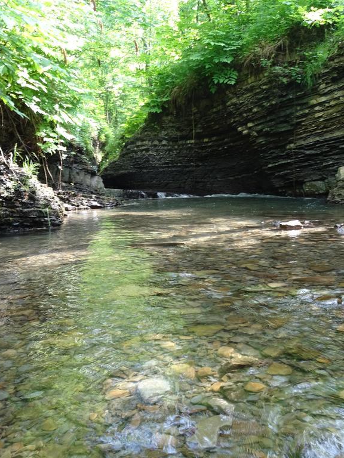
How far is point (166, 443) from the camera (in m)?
1.229
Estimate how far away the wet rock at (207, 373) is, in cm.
165.0
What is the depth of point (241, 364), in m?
1.713
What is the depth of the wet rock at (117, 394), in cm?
150.0
